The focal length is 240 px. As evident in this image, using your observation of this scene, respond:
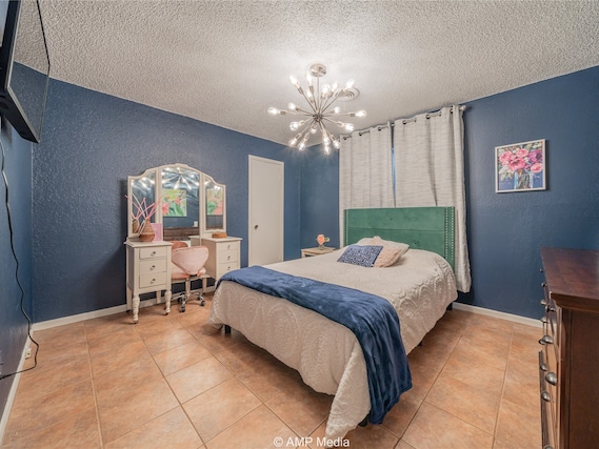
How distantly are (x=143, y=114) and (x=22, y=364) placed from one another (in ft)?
9.10

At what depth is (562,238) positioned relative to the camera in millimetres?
2317

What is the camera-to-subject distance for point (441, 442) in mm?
1221

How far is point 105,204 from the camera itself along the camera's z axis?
302cm

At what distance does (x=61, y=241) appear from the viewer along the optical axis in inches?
109

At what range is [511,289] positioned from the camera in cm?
260

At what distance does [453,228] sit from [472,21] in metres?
2.01

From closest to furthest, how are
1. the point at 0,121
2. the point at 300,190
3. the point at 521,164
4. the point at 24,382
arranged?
the point at 0,121 < the point at 24,382 < the point at 521,164 < the point at 300,190

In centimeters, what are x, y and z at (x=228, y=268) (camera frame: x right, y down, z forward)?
(-99, 63, 356)

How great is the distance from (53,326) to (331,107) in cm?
395

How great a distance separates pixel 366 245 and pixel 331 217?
1583 millimetres

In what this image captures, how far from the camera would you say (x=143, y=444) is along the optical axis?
4.24ft

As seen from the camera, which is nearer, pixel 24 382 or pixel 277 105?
pixel 24 382

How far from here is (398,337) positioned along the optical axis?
56.9 inches

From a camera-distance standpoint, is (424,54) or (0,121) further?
(424,54)

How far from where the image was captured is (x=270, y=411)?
1469mm

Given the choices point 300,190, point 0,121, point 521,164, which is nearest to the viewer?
point 0,121

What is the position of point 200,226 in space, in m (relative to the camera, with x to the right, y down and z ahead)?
(-1.42, 0.03, 3.63)

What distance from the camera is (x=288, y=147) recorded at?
477 centimetres

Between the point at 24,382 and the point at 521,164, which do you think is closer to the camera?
the point at 24,382

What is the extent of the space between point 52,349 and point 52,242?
1122mm

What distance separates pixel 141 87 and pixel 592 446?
3.98 meters

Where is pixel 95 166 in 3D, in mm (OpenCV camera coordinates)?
(-2323, -664, 2928)
